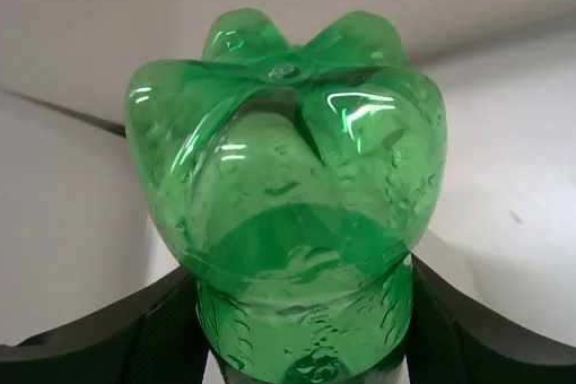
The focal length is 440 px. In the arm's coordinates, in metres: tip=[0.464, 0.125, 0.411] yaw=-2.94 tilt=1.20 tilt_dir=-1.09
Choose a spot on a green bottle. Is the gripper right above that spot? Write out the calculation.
Green bottle: at (289, 160)
Spot straight below the gripper: (543, 293)
Gap right in the image ≈ 0.037 m, ignoring height (the point only appears left of the landing spot because of the viewpoint)
Gap up in the image ≈ 0.012 m
Image right, in the arm's axes = (cos(yaw), sin(yaw)) = (cos(-2.94), sin(-2.94)) = (-0.980, -0.200)
Image up, in the arm's axes = (-sin(yaw), cos(yaw)) = (0.200, -0.980)
Move = gap right × image right + gap up × image up = 0.037 × (-0.980, -0.200) + 0.012 × (0.200, -0.980) = (-0.034, -0.019) m
Target = tip + move = (0.464, 0.125) + (-0.034, -0.019) = (0.430, 0.106) m
Distance to move = √((-0.034)² + (-0.019)²) = 0.039 m
Lined up (within 0.02 m)? 0.039 ≥ 0.02, so no
